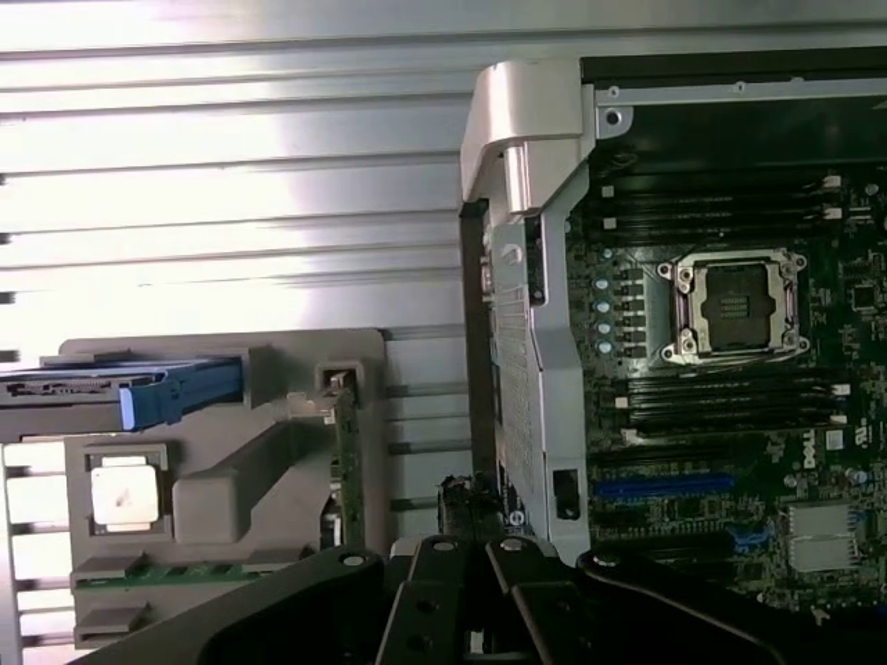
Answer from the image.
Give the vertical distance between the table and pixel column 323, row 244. 0.0 centimeters
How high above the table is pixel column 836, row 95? 16.2 centimeters
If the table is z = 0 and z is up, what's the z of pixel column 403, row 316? 0.0 centimeters
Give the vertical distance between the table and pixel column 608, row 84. 16.6 centimeters
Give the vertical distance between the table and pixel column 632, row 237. 1.8 centimeters
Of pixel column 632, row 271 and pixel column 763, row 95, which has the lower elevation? Pixel column 632, row 271
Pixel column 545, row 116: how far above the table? 16.7 centimeters
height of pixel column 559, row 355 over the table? 16.3 centimeters
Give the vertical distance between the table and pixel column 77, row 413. 15.6 centimeters
